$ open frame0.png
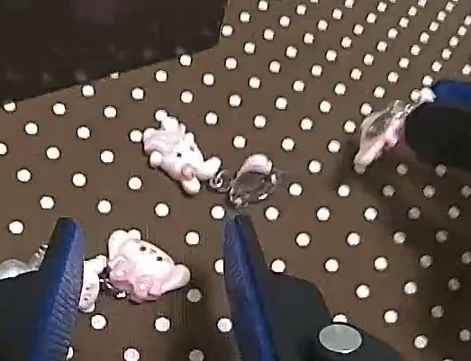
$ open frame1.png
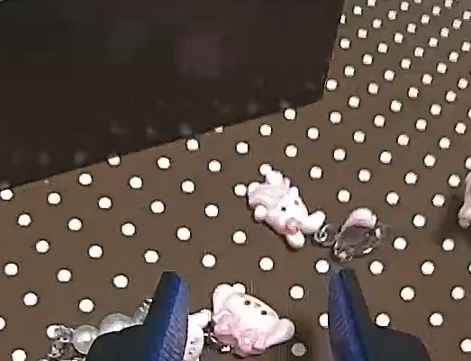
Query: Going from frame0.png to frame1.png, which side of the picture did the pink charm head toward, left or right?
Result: Right.
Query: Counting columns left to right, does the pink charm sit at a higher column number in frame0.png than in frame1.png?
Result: No.
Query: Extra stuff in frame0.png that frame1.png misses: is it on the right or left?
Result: Right.
